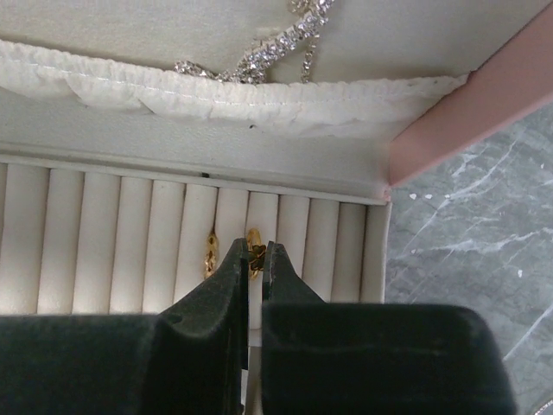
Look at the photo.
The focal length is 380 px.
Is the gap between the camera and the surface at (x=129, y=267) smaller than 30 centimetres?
Yep.
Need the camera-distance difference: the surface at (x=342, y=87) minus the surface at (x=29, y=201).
-4.5 centimetres.
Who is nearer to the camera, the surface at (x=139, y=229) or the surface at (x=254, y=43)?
The surface at (x=254, y=43).
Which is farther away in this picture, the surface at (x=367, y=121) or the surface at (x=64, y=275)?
The surface at (x=64, y=275).
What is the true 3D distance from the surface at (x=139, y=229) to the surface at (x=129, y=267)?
1.6 centimetres.
